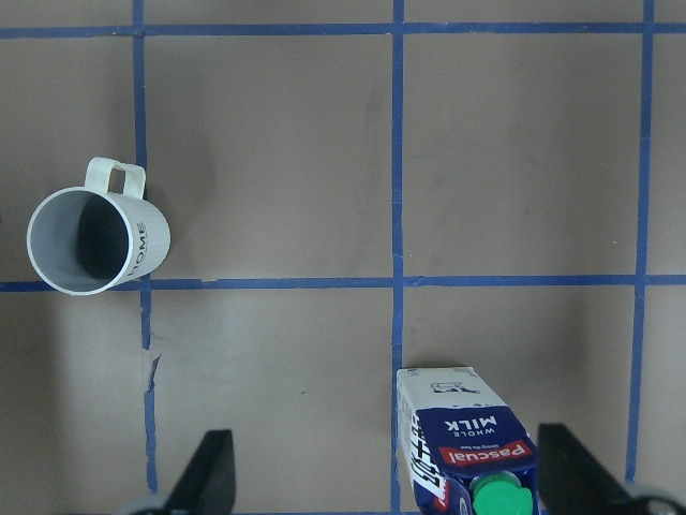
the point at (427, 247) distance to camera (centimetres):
48.4
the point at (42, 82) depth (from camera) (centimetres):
46.8
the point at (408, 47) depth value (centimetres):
46.8
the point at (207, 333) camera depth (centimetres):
49.0
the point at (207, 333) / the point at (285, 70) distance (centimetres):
26.3
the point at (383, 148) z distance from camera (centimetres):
47.6
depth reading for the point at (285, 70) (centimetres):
46.9
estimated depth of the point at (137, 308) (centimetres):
48.7
